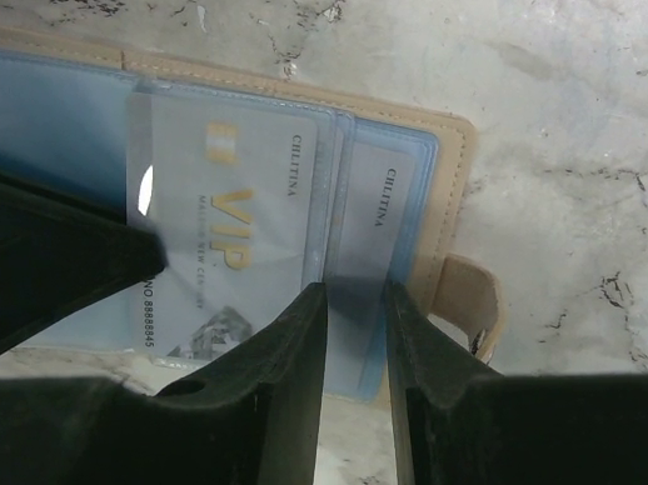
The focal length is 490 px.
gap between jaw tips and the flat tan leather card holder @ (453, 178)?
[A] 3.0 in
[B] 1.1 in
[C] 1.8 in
[C] 1.8 in
